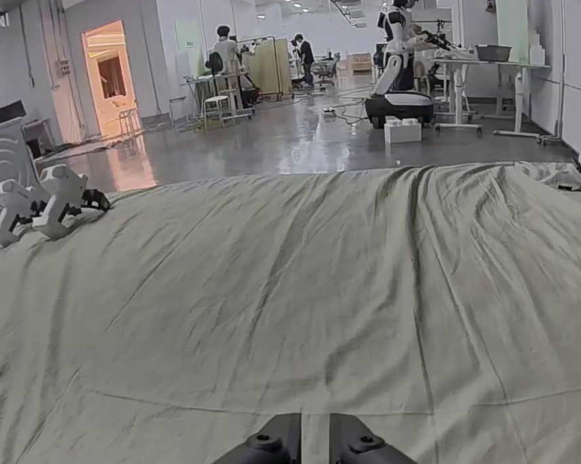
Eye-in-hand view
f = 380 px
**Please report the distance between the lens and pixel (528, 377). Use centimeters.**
31.5

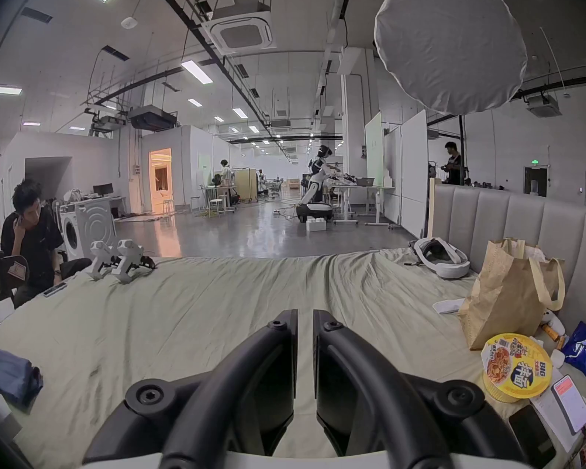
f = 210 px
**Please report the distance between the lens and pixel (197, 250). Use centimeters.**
286.1

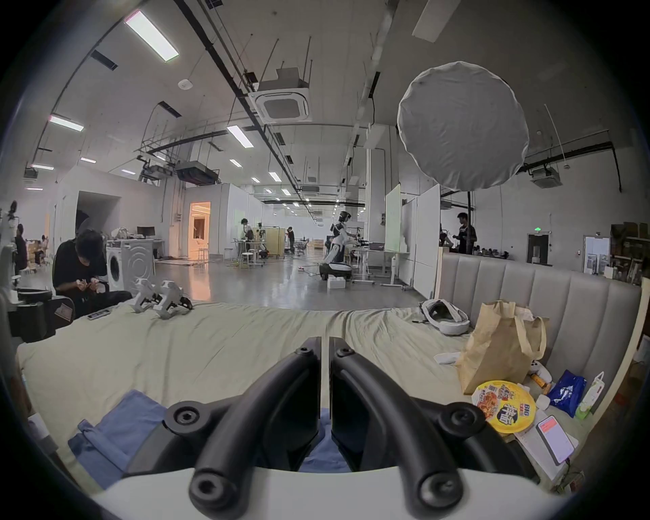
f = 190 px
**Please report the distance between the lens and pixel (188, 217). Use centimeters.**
613.7

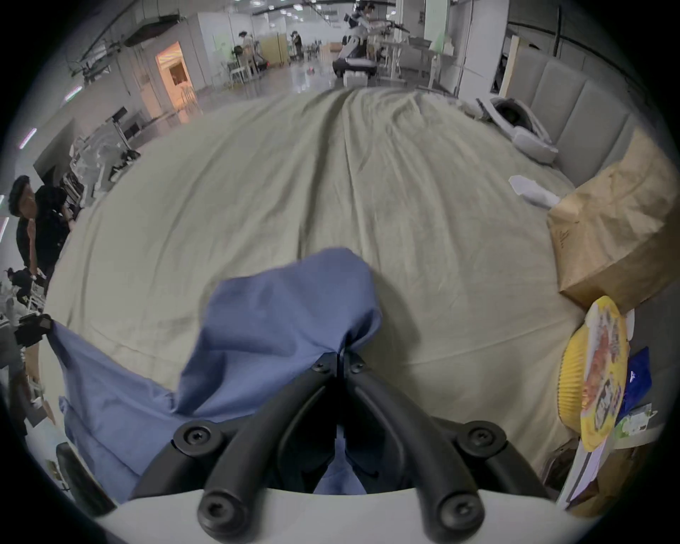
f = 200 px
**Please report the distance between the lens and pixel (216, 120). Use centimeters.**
40.3

